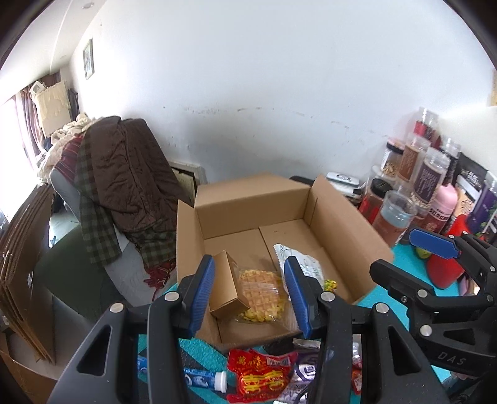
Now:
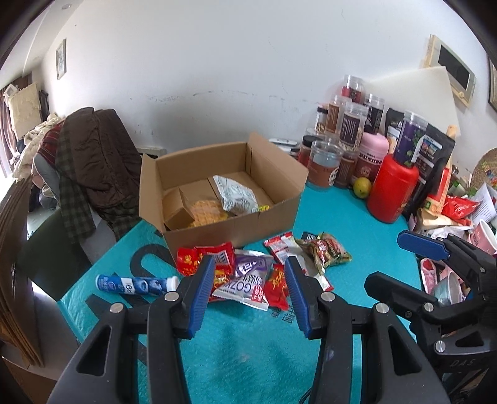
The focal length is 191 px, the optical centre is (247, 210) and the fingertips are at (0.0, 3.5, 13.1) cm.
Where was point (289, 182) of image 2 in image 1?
[361, 252]
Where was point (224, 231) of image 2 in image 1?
[287, 330]
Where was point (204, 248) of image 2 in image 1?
[264, 355]
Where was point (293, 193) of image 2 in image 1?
[363, 267]
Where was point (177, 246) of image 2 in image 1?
[229, 347]
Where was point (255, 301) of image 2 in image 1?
out of view
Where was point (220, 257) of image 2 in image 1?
[281, 362]
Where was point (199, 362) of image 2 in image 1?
out of view
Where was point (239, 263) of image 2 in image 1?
[300, 364]
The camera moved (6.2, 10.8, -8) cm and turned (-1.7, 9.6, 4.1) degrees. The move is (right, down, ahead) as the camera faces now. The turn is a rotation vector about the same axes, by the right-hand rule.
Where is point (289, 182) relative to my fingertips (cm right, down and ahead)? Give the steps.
In image 1: (361, 252)
Lens distortion: too large to triangulate
Estimated depth ≈ 34.4 cm
Right of the camera ≈ 7.8 cm
Down from the camera ≈ -5.2 cm
Offset = (right, down, depth) − fingertips = (7.8, -5.2, 34.4) − (0.0, 3.5, 13.1) = (7.8, -8.7, 21.3) cm
Would the fingertips close on that exact spot? no
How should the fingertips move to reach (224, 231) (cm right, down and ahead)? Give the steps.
In image 1: (287, 330)
Lens distortion: too large to triangulate
Estimated depth ≈ 28.0 cm
Right of the camera = (x − centre x) × depth ÷ focal length = (224 − 247) × 28.0 ÷ 191 = -3.4 cm
Down from the camera = (y − centre y) × depth ÷ focal length = (231 − 210) × 28.0 ÷ 191 = 3.1 cm
Offset = (right, down, depth) − fingertips = (-3.4, 3.1, 28.0) − (0.0, 3.5, 13.1) = (-3.4, -0.4, 14.9) cm
Would the fingertips close on that exact spot? no
